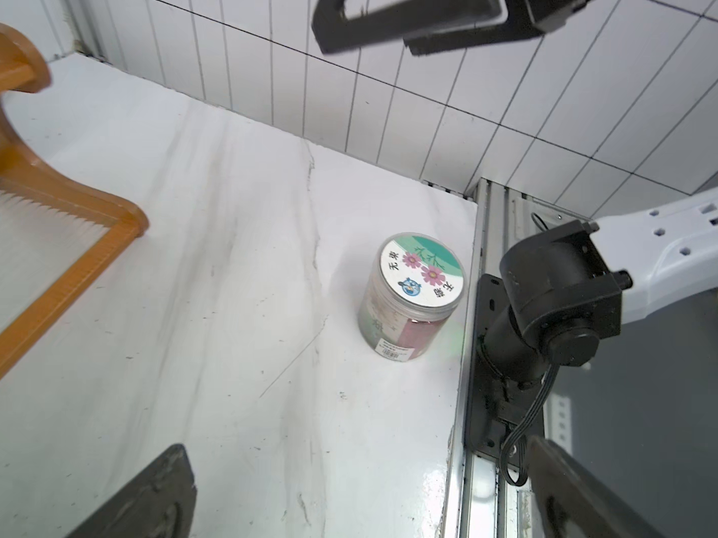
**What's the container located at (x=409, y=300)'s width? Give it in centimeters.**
7.2 cm

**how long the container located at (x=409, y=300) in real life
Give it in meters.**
0.112 m

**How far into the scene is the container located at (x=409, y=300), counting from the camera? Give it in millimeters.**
266 mm

